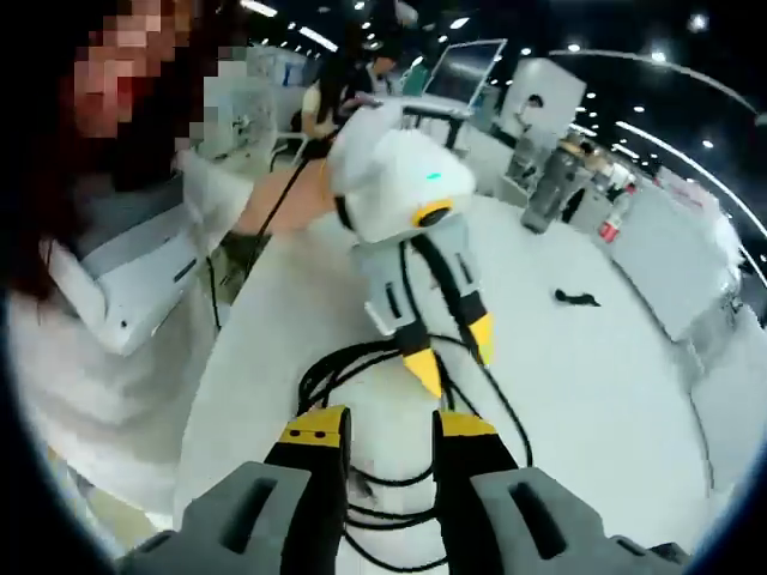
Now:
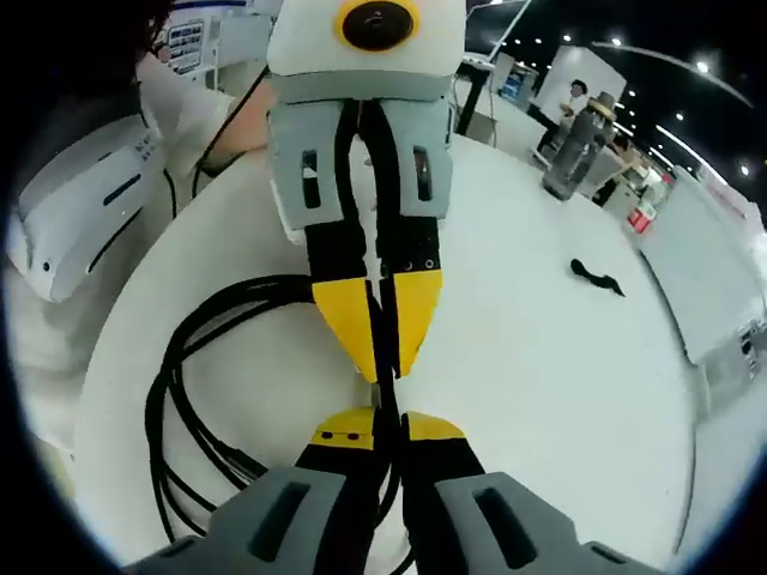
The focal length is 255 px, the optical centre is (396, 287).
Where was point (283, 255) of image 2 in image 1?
[358, 324]
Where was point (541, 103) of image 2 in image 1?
[503, 122]
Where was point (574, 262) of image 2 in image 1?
[557, 292]
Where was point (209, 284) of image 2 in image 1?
[304, 354]
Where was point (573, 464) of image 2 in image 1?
[583, 433]
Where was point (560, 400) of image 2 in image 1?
[563, 392]
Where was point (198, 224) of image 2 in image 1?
[265, 301]
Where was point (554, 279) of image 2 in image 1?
[544, 307]
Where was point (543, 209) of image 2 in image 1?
[526, 246]
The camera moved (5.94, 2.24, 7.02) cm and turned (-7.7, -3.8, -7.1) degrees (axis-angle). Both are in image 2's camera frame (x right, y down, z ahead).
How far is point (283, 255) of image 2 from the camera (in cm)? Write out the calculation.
In image 1: (358, 324)
Lens distortion: too large to triangulate
Estimated depth ≈ 16.9 cm
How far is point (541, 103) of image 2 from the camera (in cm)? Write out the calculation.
In image 1: (503, 122)
Lens distortion: too large to triangulate
Estimated depth ≈ 302.9 cm
